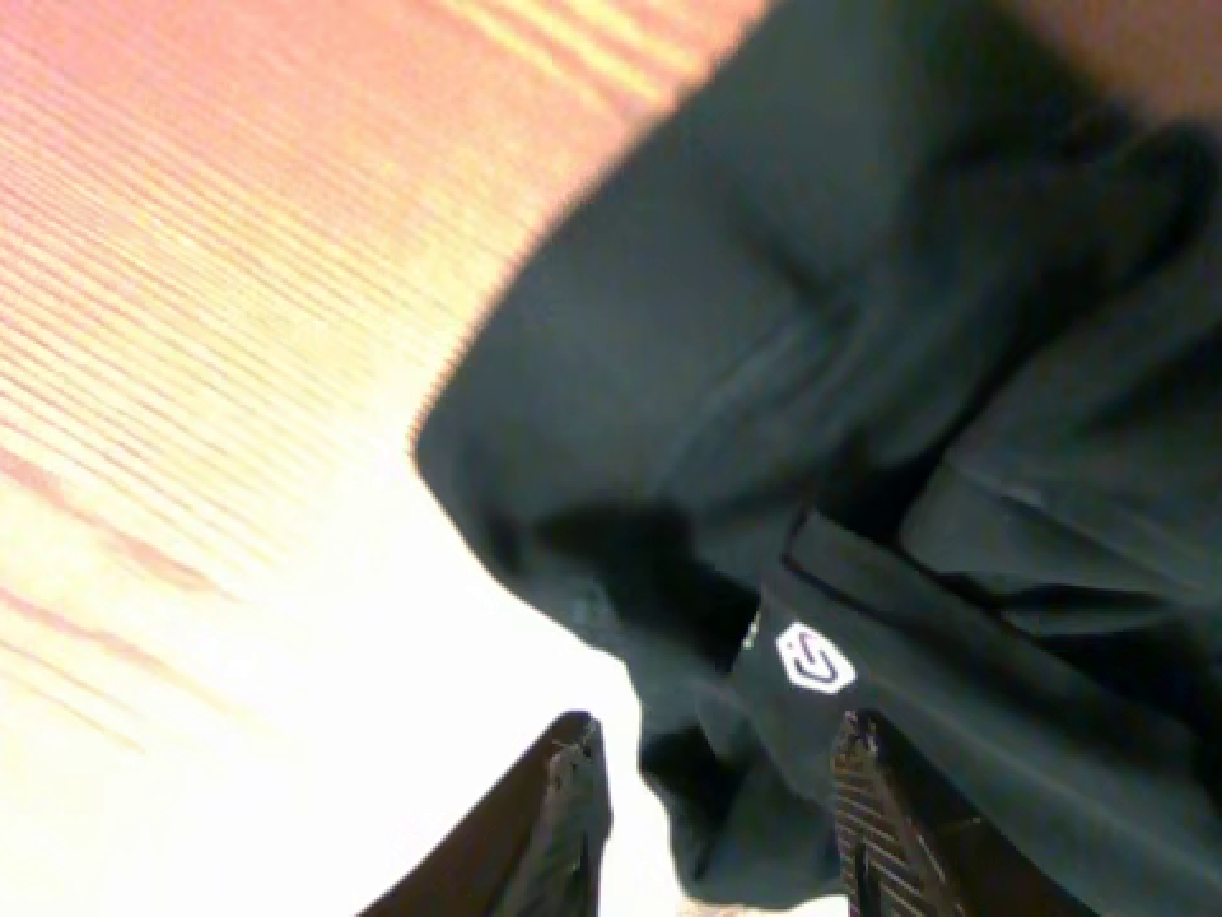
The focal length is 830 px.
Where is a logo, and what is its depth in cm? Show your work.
Position in the image: (821, 671)
Edge pixels: (782, 633), (839, 691)
Size in pixels = √((839 - 782)² + (691 - 633)²) = 81 px
Physical size ≈ 1.8 cm
Depth = focal length · physical size / size in pixels = 830 · 1.8 / 81 = 18.4 cm
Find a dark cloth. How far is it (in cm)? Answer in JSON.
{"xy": [915, 385], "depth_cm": 20.4}
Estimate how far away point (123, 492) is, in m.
0.267
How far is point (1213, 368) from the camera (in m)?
0.186
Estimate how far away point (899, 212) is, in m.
0.198
